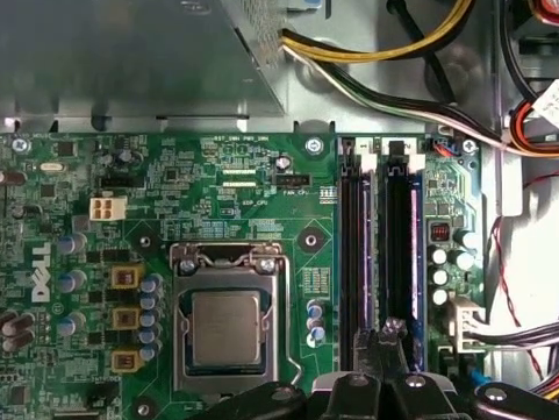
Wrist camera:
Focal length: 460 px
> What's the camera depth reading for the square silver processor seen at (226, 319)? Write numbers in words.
two hundred three millimetres
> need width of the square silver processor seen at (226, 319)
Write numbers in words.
thirty-one millimetres
